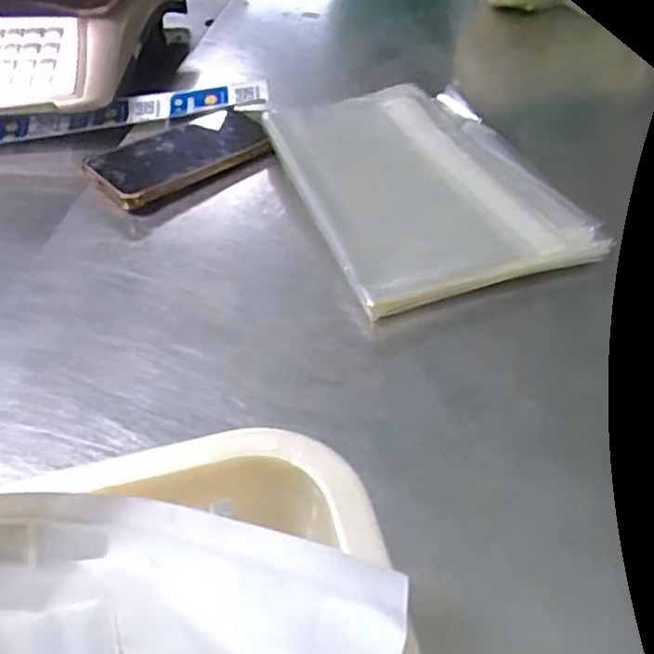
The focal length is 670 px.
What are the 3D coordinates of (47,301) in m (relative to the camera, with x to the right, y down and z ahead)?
(-0.192, -0.018, 0.462)

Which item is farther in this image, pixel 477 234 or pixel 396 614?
pixel 477 234

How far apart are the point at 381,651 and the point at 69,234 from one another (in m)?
0.428

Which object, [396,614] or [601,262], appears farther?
[601,262]

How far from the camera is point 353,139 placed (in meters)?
0.588

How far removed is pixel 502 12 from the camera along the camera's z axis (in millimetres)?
854

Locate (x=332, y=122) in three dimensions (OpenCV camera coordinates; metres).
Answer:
(0.005, -0.186, 0.610)

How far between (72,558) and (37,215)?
418 mm

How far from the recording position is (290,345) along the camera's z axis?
0.423m

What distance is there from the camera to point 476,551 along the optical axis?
0.321 meters

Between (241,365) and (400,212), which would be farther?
(400,212)

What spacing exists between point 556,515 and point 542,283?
17.8 cm

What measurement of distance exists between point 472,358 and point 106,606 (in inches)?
9.95

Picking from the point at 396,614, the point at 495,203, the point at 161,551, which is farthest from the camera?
the point at 495,203

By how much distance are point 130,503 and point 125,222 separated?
337mm

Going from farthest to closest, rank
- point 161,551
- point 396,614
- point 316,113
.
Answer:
point 316,113, point 161,551, point 396,614

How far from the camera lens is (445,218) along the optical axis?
49.6cm

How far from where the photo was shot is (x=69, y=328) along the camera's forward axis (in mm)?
440

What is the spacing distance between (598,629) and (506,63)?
72.5 cm

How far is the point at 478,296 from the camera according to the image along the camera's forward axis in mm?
449

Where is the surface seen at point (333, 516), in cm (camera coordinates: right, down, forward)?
(0.2, 6.7, 23.8)

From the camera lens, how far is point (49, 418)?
39.2 cm

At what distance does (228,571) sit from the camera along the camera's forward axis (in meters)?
0.219
